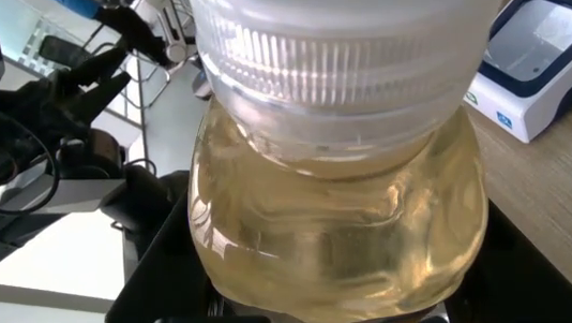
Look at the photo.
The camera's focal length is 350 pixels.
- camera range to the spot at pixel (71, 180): 42.1 centimeters
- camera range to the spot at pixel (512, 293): 6.9 centimeters
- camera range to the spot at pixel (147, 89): 392.9 centimeters
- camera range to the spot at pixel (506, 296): 6.8 centimeters
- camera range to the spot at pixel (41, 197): 40.7 centimeters
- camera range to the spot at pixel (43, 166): 40.7 centimeters
